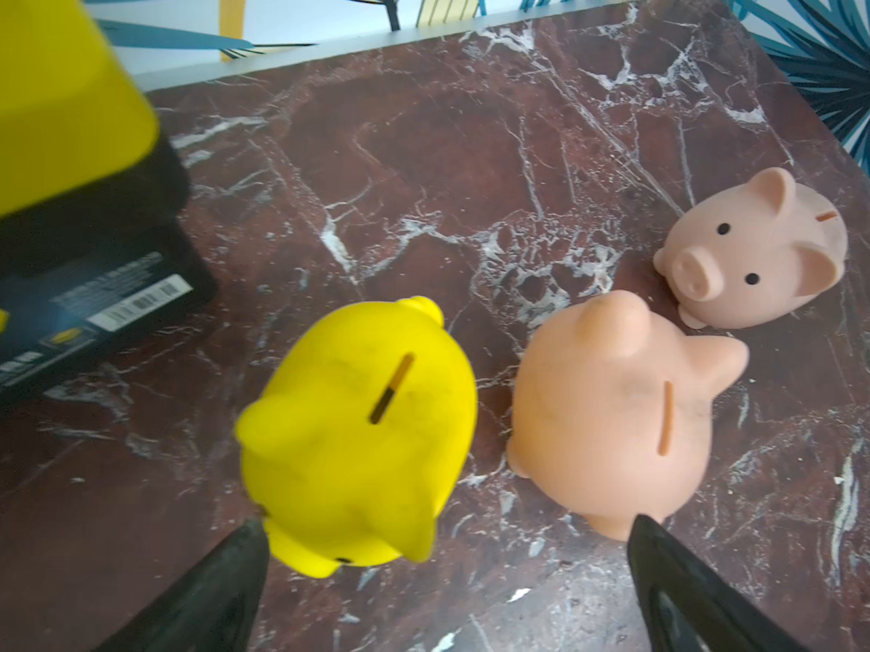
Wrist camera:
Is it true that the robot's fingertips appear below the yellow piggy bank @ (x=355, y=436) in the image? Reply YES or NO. YES.
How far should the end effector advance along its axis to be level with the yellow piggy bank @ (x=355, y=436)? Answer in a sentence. Counting only the direction the gripper points, the yellow piggy bank @ (x=355, y=436) is ahead of the jaw tips by 4.2 cm.
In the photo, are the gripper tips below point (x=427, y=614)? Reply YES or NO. NO.
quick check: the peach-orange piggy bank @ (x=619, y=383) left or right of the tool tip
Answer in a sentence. Compared with the jaws, the peach-orange piggy bank @ (x=619, y=383) is off to the right.
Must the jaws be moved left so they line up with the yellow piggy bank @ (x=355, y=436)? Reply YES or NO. YES.
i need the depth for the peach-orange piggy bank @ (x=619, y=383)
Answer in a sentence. Along the camera's viewing axis, the peach-orange piggy bank @ (x=619, y=383) is 17.6 cm out.
